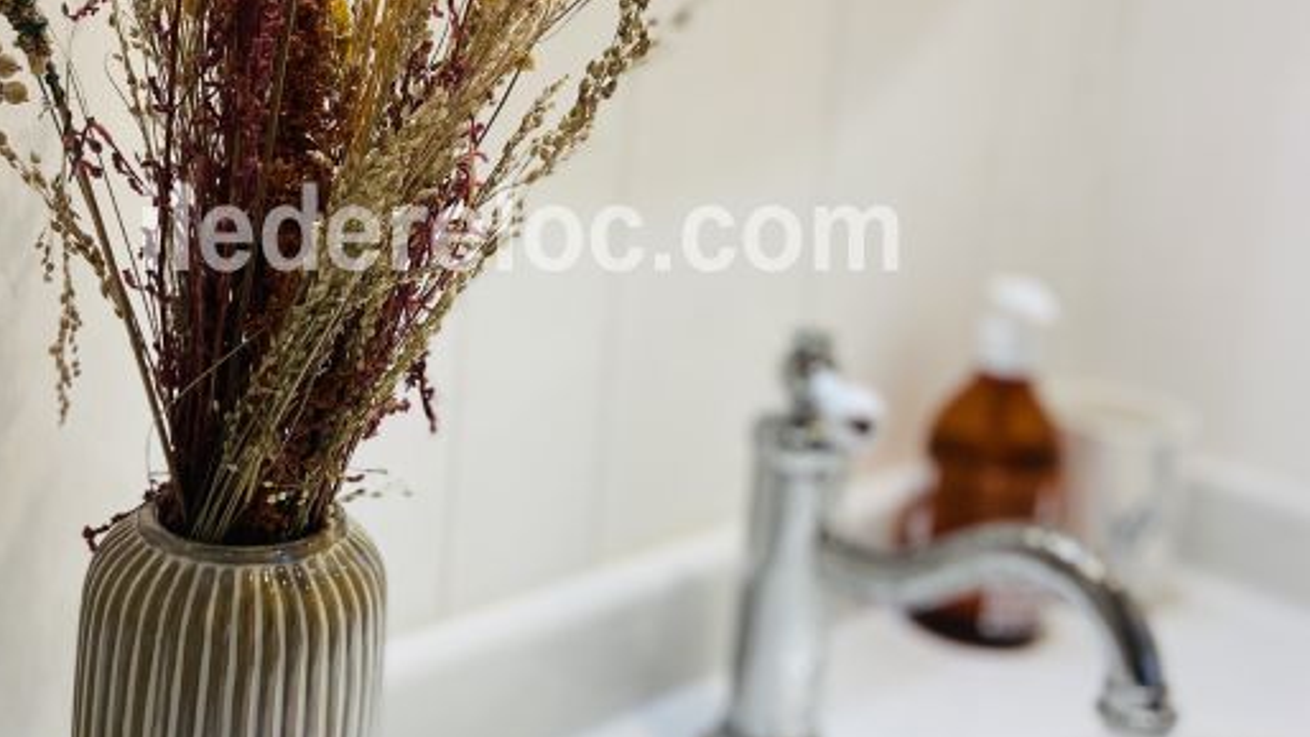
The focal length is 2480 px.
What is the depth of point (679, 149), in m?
0.976
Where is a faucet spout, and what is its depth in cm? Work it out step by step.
Location: (883, 577)
Edges: (750, 547), (1158, 659)
Apparent span = sqrt((1158 - 750)**2 + (659 - 547)**2) = 423 px
Physical span ~ 16.5 cm
Distance from the camera = focal length * physical span / apparent span = 2480 * 16.5 / 423 = 96.7 cm
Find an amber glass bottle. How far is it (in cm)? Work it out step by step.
Location: (992, 462)
Edges: (969, 643), (1015, 279)
Apparent span = sqrt((1015 - 969)**2 + (643 - 279)**2) = 367 px
Physical span ~ 16.3 cm
Distance from the camera = focal length * physical span / apparent span = 2480 * 16.3 / 367 = 110.1 cm
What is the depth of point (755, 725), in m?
0.977
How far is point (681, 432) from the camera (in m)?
1.027
